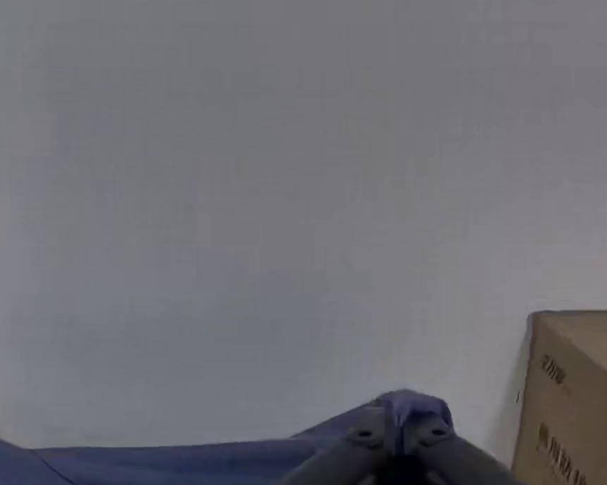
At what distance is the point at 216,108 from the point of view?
0.691m

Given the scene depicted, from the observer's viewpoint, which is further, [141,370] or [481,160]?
[141,370]

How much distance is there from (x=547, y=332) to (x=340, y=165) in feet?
1.573

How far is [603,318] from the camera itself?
0.620 m

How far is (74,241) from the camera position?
74.9 centimetres

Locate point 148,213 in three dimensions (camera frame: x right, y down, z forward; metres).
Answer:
(-0.293, -0.054, 0.726)

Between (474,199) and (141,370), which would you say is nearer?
(474,199)

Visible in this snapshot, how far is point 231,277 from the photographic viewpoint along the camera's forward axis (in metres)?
0.725

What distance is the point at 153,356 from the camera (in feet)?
2.493

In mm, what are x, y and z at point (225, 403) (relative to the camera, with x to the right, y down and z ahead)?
(-166, 317, 757)

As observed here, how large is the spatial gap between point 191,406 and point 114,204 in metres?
0.422

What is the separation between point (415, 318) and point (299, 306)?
21.4 cm

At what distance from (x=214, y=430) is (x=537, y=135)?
2.843 ft

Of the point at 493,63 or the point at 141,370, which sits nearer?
the point at 493,63

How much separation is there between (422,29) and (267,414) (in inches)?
30.96

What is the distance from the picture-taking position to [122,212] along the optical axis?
731 millimetres

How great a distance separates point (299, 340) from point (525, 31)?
72.9 centimetres

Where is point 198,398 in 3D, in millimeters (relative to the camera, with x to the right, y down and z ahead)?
(-222, 308, 761)

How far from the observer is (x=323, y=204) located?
692mm

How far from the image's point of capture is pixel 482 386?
70.6 cm

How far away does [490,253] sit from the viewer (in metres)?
0.672
